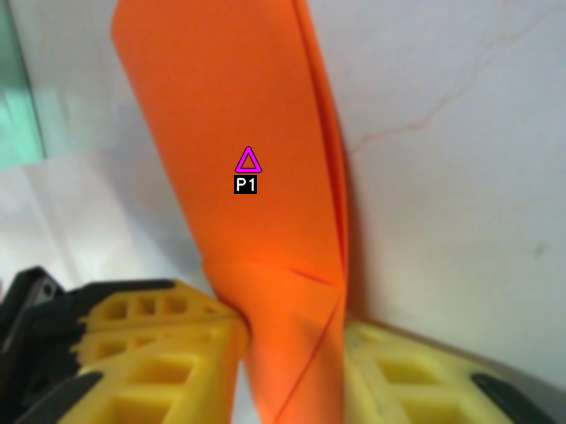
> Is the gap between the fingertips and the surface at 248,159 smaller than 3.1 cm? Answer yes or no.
no
